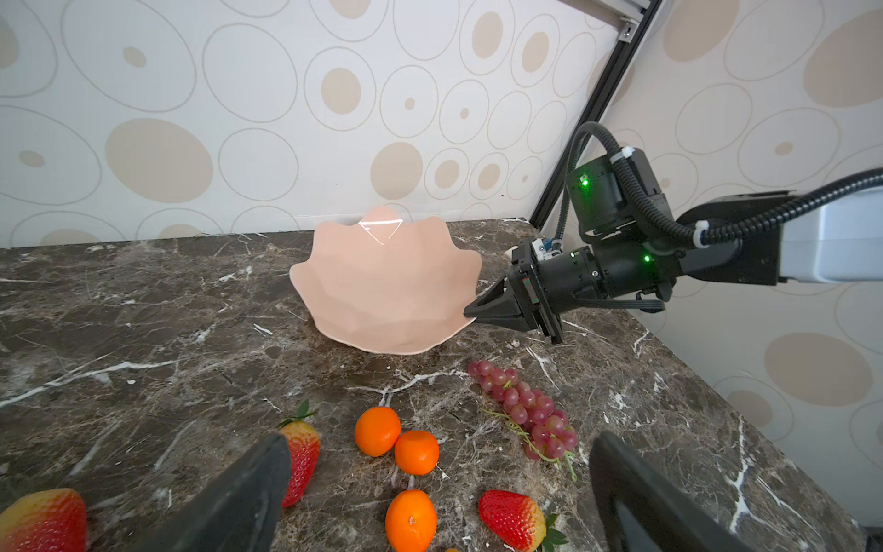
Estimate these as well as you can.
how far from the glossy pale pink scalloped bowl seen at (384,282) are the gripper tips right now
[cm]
About 35.8 cm
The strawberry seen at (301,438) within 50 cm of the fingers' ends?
Yes
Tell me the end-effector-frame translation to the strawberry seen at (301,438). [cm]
11.8 cm left, then 15.5 cm down, then 12.4 cm forward
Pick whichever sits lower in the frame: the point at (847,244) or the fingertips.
The fingertips
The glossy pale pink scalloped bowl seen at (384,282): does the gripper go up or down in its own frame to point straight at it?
Down
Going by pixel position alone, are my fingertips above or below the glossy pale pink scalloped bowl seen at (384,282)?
Below
